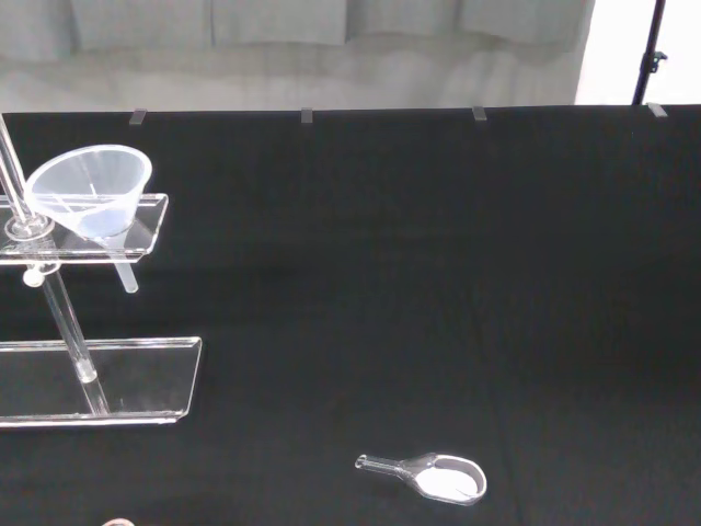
[INFO] lens-to-spot at (245, 302) distance: 715mm
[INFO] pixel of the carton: no carton in view
